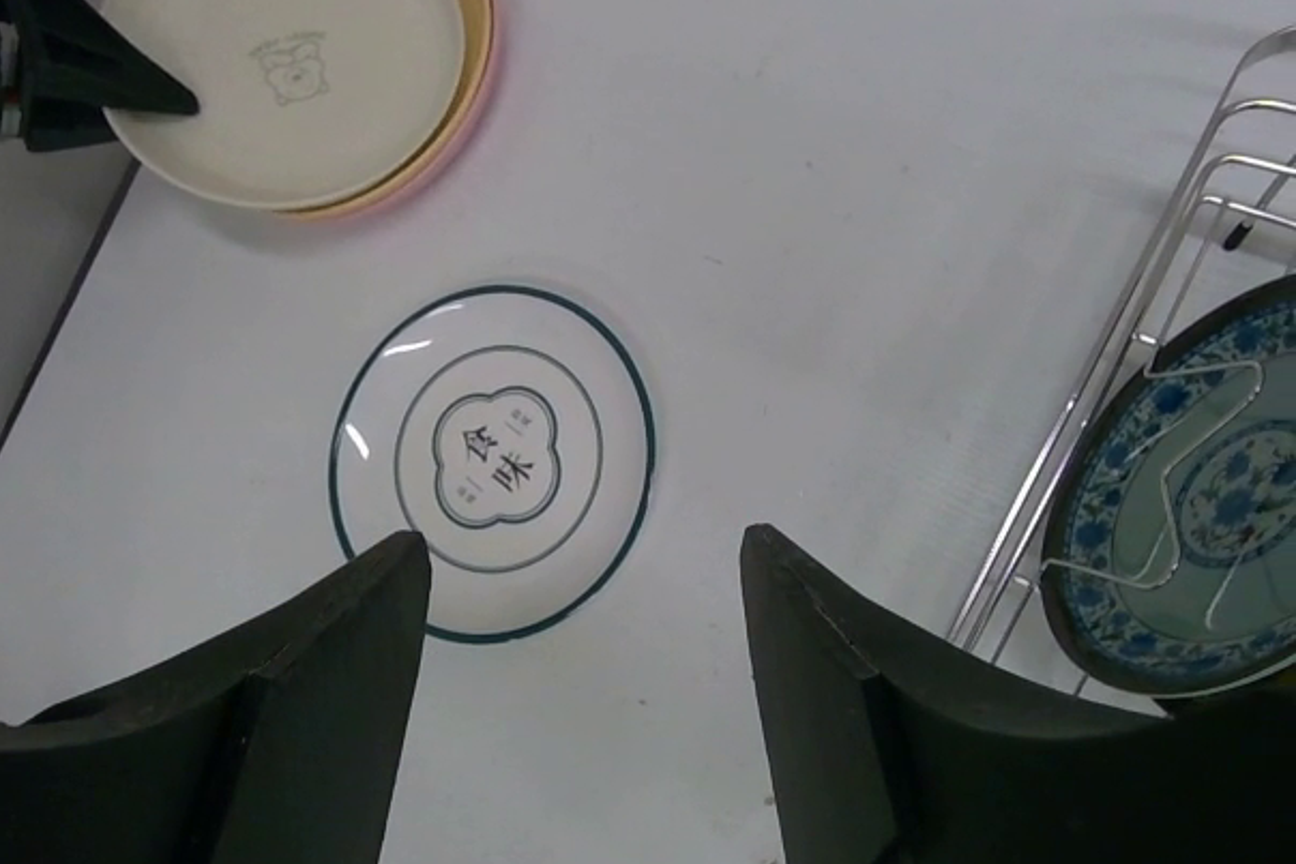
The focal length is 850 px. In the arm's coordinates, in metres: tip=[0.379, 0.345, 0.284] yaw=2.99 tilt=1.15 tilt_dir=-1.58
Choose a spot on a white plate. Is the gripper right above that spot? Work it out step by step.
White plate: pixel (492, 462)
Spot straight below the gripper: (778, 608)
Offset right in the image ~ -0.139 m
Offset up in the image ~ 0.077 m
Image right, in the arm's axes = (cos(yaw), sin(yaw)) = (cos(2.99), sin(2.99)) = (-0.989, 0.151)
Image up, in the arm's axes = (-sin(yaw), cos(yaw)) = (-0.151, -0.989)
Move = offset right * image right + offset up * image up = -0.139 * (-0.989, 0.151) + 0.077 * (-0.151, -0.989) = (0.126, -0.097) m
New position = tip + move = (0.379, 0.345) + (0.126, -0.097) = (0.505, 0.248) m
Length of the move = sqrt(0.126**2 + (-0.097)**2) = 0.159 m
Lined up (within 0.02 m)? 0.159 >= 0.02, so no
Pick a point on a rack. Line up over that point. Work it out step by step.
Rack: pixel (1125, 341)
Spot straight below the gripper: (778, 608)
Offset right in the image ~ 0.152 m
Offset up in the image ~ 0.105 m
Image right, in the arm's axes = (cos(yaw), sin(yaw)) = (cos(2.99), sin(2.99)) = (-0.989, 0.151)
Image up, in the arm's axes = (-sin(yaw), cos(yaw)) = (-0.151, -0.989)
Move = offset right * image right + offset up * image up = 0.152 * (-0.989, 0.151) + 0.105 * (-0.151, -0.989) = (-0.166, -0.081) m
New position = tip + move = (0.379, 0.345) + (-0.166, -0.081) = (0.213, 0.264) m
Length of the move = sqrt((-0.166)**2 + (-0.081)**2) = 0.185 m
Already lined up (within 0.02 m)? 0.185 >= 0.02, so no
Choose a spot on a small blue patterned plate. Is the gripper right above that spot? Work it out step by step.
Small blue patterned plate: pixel (1189, 494)
Spot straight below the gripper: (778, 608)
Offset right in the image ~ 0.154 m
Offset up in the image ~ 0.034 m
Image right, in the arm's axes = (cos(yaw), sin(yaw)) = (cos(2.99), sin(2.99)) = (-0.989, 0.151)
Image up, in the arm's axes = (-sin(yaw), cos(yaw)) = (-0.151, -0.989)
Move = offset right * image right + offset up * image up = 0.154 * (-0.989, 0.151) + 0.034 * (-0.151, -0.989) = (-0.157, -0.010) m
New position = tip + move = (0.379, 0.345) + (-0.157, -0.010) = (0.222, 0.335) m
Length of the move = sqrt((-0.157)**2 + (-0.010)**2) = 0.157 m
Lined up (within 0.02 m)? 0.157 >= 0.02, so no
